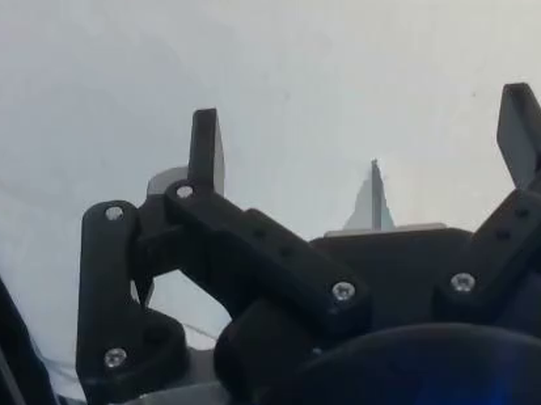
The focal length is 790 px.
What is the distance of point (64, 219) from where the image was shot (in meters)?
0.764

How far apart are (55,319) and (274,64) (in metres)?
0.427

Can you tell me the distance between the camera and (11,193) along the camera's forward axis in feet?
2.425

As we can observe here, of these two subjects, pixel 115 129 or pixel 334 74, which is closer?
pixel 334 74

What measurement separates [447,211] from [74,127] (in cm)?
34.4

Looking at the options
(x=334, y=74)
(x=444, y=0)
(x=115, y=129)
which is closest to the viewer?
(x=444, y=0)

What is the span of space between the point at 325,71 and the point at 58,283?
0.389 meters

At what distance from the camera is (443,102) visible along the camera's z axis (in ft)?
2.131

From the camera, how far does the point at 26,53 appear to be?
2.046 feet

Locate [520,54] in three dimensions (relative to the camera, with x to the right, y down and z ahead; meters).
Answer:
(0.190, -0.113, 0.615)

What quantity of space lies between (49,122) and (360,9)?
277 millimetres

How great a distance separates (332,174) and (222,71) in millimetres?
146

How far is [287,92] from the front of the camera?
0.644 m

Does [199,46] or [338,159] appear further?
[338,159]

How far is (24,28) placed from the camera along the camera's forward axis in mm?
607

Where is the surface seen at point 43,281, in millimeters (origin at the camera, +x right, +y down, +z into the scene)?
(-238, 83, 836)

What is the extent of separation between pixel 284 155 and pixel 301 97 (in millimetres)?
66

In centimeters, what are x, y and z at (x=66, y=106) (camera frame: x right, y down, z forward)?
(-16.9, -7.9, 66.1)

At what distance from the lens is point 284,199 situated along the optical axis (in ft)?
2.414

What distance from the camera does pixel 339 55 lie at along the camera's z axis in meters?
0.618

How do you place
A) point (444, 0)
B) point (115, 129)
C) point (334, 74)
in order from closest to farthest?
point (444, 0), point (334, 74), point (115, 129)

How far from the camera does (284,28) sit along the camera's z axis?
0.602m
